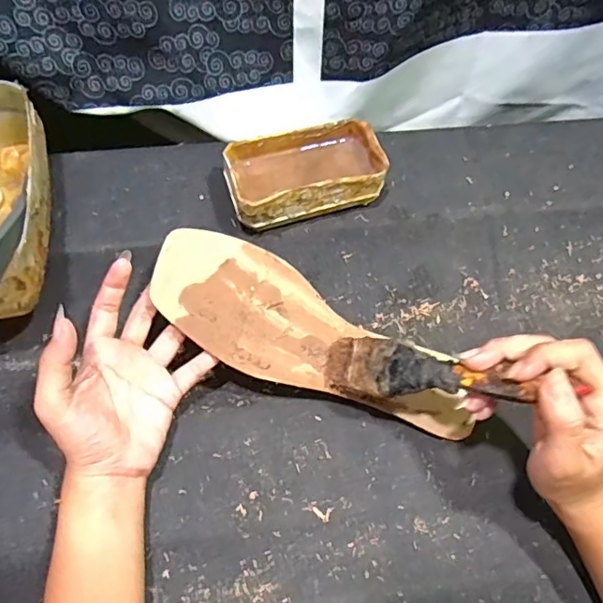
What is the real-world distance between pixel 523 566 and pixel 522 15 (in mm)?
567

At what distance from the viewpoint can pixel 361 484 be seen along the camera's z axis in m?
0.37

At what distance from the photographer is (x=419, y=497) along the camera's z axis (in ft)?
1.22

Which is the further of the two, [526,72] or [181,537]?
[526,72]

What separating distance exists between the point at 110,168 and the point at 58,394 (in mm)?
230

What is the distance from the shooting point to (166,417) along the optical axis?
36.3cm

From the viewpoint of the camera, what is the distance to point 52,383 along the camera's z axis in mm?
305

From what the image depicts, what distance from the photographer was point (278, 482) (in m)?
0.37

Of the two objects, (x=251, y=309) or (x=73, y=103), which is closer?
(x=251, y=309)

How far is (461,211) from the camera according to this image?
0.47m

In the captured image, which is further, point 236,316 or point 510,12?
point 510,12

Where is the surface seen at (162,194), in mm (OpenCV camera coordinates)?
(-118, -91, 459)

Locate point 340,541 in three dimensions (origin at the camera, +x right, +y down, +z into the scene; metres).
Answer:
(0.026, 0.159, 0.358)

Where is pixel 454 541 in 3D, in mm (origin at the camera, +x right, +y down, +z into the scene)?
(102, 160, 361)

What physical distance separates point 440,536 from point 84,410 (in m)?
0.24

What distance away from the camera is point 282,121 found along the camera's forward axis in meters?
0.60

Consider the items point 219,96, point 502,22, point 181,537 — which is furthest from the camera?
point 502,22

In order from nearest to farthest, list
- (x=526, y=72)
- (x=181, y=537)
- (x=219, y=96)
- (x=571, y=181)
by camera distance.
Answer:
(x=181, y=537)
(x=571, y=181)
(x=219, y=96)
(x=526, y=72)

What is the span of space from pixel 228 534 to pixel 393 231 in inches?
10.68

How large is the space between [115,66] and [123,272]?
26.5cm

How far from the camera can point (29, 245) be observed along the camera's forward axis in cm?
36.7

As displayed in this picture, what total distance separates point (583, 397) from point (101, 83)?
0.50 meters

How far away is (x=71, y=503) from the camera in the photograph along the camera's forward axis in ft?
1.04
